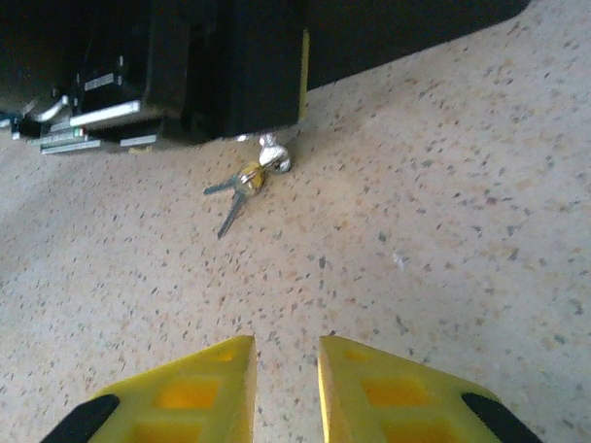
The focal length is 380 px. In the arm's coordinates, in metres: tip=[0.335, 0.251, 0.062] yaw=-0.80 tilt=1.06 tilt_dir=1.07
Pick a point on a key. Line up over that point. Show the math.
Key: at (248, 181)
Where the gripper would land: (357, 377)
Offset right in the image ≈ -0.046 m
Offset up in the image ≈ 0.096 m
Image right, in the arm's axes = (cos(yaw), sin(yaw)) = (cos(-0.80), sin(-0.80)) = (0.697, -0.717)
Image up, in the arm's axes = (-sin(yaw), cos(yaw)) = (0.717, 0.697)
Move = offset right × image right + offset up × image up = -0.046 × (0.697, -0.717) + 0.096 × (0.717, 0.697) = (0.037, 0.100) m
Target = tip + move = (0.335, 0.251) + (0.037, 0.100) = (0.372, 0.351) m
Length of the move = √(0.037² + 0.100²) = 0.107 m
Already lined up (within 0.02 m)? 0.107 ≥ 0.02, so no
